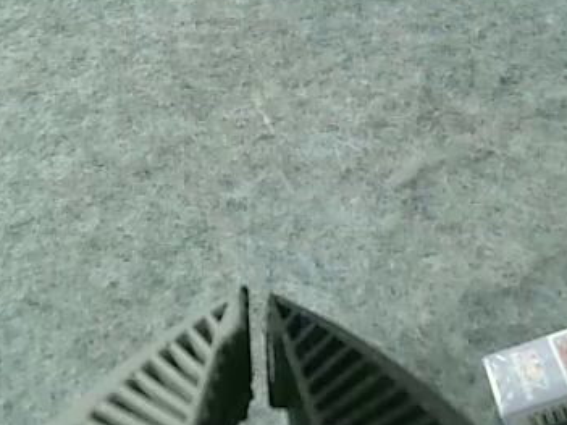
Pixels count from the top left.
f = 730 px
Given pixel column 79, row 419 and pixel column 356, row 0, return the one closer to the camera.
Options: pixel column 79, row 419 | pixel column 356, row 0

pixel column 79, row 419

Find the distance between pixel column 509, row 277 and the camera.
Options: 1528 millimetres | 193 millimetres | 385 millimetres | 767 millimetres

193 millimetres

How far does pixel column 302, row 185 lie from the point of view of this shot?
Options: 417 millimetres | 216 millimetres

216 millimetres

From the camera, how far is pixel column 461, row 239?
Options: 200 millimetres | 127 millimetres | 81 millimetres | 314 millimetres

200 millimetres

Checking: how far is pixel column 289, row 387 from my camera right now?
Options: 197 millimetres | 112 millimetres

112 millimetres

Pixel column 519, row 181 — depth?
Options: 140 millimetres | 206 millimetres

206 millimetres

